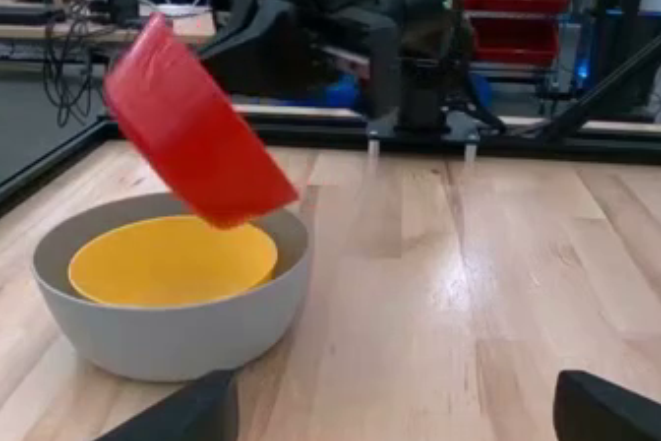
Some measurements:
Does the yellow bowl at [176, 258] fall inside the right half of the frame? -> No
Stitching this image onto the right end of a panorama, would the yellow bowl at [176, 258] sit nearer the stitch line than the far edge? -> Yes
